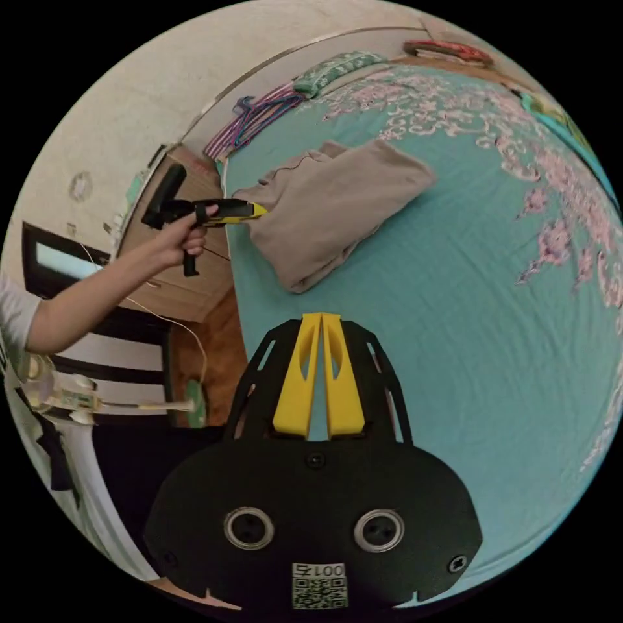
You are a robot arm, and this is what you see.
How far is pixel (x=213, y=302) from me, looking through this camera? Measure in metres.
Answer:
1.303 metres
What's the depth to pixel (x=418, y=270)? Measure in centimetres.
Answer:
17.2 centimetres
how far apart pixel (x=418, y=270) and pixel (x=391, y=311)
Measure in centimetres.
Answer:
5.4 centimetres
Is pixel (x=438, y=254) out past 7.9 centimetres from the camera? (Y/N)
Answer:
Y
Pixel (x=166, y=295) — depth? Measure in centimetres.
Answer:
101.4 centimetres
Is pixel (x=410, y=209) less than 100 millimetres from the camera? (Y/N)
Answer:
N
